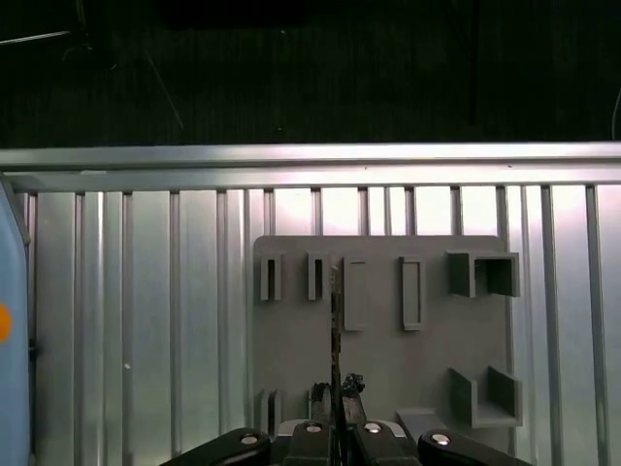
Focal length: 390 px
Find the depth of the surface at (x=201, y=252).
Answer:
319 mm
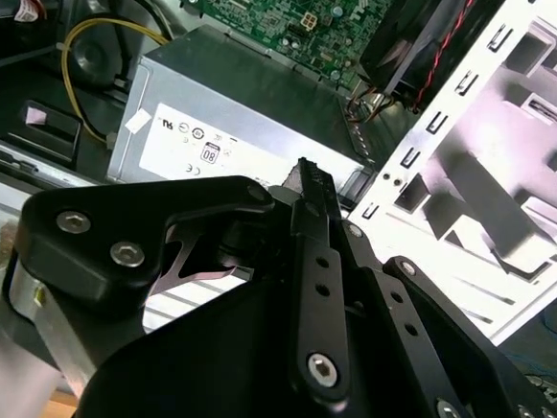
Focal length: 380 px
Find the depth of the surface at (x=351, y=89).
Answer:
331 mm
